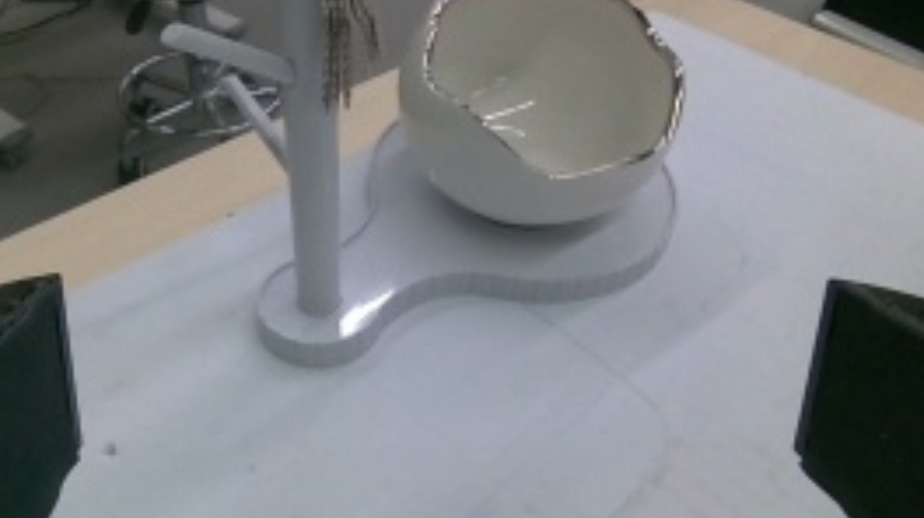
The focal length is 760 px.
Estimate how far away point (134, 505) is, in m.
0.291
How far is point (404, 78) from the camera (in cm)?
35.9
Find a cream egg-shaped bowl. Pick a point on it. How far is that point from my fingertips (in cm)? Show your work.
Where the fingertips would meet: at (425, 316), depth ~ 11.4 cm
Cream egg-shaped bowl: at (544, 75), depth ~ 40.8 cm
Ahead = object depth - fingertip depth = 40.8 - 11.4 = 29.4 cm
Right of the fingertips ~ 8.9 cm
Down from the fingertips ~ -11.0 cm
Total distance = sqrt(ahead**2 + right**2 + down**2) = sqrt(29.4**2 + 8.9**2 + (-11.0)**2) = 32.6 cm
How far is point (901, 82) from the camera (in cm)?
56.2
